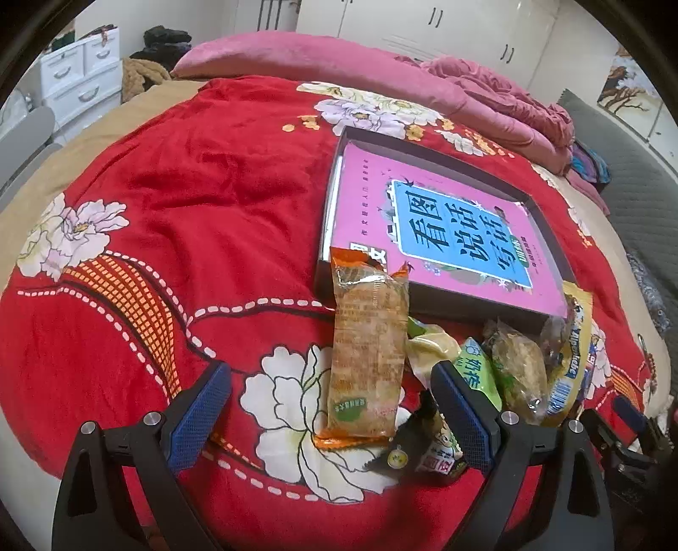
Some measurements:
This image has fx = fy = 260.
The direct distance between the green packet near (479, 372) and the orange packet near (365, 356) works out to 8 centimeters.
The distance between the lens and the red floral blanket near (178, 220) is 18 centimeters.
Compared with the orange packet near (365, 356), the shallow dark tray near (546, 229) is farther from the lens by 15 centimeters.
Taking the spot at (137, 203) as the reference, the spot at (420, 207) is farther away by 6 centimeters.
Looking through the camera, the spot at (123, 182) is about 19 centimeters away.
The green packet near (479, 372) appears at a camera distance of 14 centimeters.
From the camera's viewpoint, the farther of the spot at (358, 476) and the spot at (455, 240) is the spot at (455, 240).
